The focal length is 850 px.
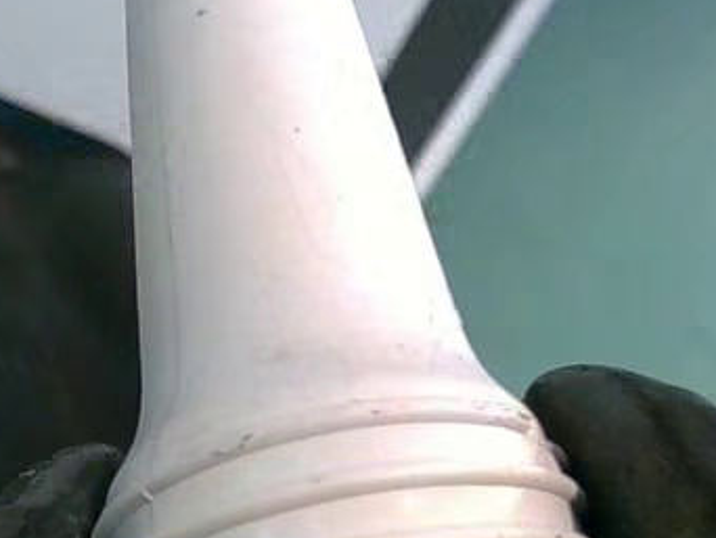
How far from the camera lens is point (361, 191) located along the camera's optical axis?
0.287 ft

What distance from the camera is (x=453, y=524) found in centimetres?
6.3

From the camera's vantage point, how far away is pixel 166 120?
0.096 metres

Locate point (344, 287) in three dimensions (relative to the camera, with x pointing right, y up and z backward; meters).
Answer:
(-0.001, -0.002, -0.078)

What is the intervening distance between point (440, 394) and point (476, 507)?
0.033 feet

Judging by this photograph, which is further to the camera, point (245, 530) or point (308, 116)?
point (308, 116)

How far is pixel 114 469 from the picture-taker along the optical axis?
0.274 ft

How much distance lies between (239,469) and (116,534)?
1.4 cm

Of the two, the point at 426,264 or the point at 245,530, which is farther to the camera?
the point at 426,264

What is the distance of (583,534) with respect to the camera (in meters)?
0.073

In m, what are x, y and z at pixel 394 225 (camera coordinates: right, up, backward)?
(0.003, 0.004, -0.087)

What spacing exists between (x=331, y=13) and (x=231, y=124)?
0.077 feet

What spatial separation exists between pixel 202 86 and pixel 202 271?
0.025m

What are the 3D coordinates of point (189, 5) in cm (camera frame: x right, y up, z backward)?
(-2.0, 3.1, -10.4)

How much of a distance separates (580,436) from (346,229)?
0.029 metres

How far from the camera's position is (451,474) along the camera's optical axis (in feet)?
0.211

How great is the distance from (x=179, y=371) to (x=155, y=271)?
1.4 cm

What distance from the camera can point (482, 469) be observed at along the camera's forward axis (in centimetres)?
6.6

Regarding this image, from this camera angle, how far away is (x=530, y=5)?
0.647 m

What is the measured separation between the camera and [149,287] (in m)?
0.086
